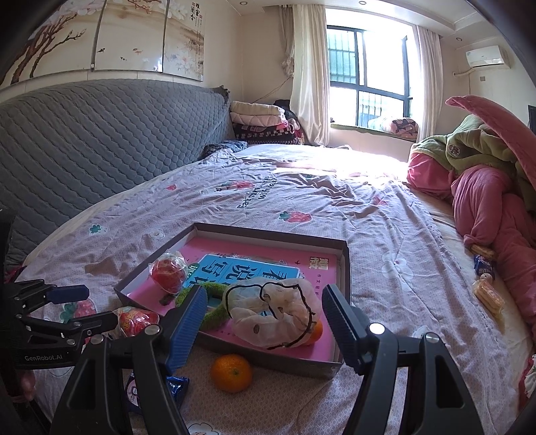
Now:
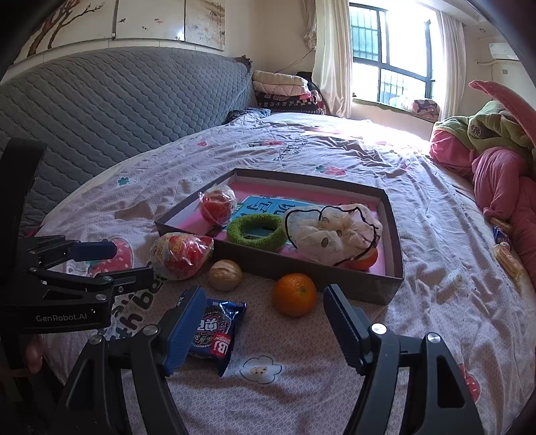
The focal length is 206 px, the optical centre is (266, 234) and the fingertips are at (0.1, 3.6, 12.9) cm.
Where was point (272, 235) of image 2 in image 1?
[213, 311]
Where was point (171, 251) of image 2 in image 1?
[121, 328]
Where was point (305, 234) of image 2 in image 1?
[240, 317]
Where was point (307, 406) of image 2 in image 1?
out of view
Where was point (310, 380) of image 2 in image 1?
out of view
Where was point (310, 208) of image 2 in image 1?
[251, 282]
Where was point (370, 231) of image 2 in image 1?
[307, 315]
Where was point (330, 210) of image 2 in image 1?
[271, 287]
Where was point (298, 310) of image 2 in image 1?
[233, 388]
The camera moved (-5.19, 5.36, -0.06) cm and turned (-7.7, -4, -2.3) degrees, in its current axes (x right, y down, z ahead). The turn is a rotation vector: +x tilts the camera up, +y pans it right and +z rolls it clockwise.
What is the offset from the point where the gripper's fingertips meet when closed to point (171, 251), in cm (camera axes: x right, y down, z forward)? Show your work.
In image 1: (121, 328)
Lens distortion: too large to triangulate
Estimated depth ≈ 18.2 cm
Right of the camera ≈ -9.1 cm
Down from the camera ≈ 1.7 cm
Offset = (right, down, depth) − fingertips = (-9.1, 1.7, 18.2) − (0.1, 3.6, 12.9) = (-9.2, -1.9, 5.3) cm
Between the fingers? no
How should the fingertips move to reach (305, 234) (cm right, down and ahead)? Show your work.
In image 1: (240, 317)
Lens distortion: small
Without the rotation = (240, 317) rotated by (7.7, 4, 2.3) degrees = (253, 285)
Shift in x = 253 − 305 = -52 px
Pixels from centre = 253 − 266 = -13 px
Depth = (focal length × move right − pixels from centre × move ahead) ÷ shift = (206 × (-5.19) − (-13) × (-0.06)) ÷ (-52) = (-1069.14 − 0.78) ÷ (-52) = -1069.92 ÷ (-52) = 20.6 cm
Right of the camera = (x − centre x) × depth ÷ focal length = (305 − 266) × 20.6 ÷ 206 = 3.9 cm
Down from the camera = (y − centre y) × depth ÷ focal length = (234 − 234) × 20.6 ÷ 206 = 0.0 cm
Offset = (right, down, depth) − fingertips = (3.9, 0.0, 20.6) − (0.1, 3.6, 12.9) = (3.8, -3.6, 7.7) cm
Between the fingers? no
